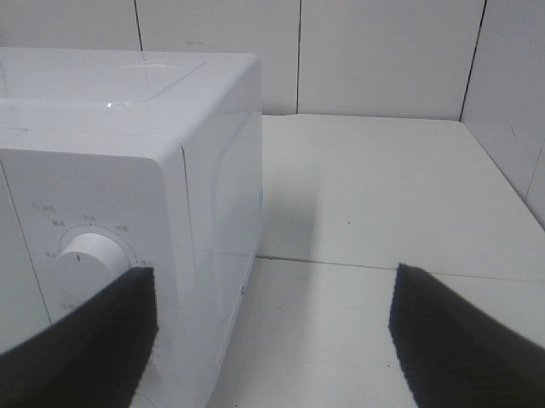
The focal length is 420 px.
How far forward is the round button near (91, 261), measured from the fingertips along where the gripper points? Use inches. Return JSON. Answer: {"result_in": 4.2}
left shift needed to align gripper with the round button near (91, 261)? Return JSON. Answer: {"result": true}
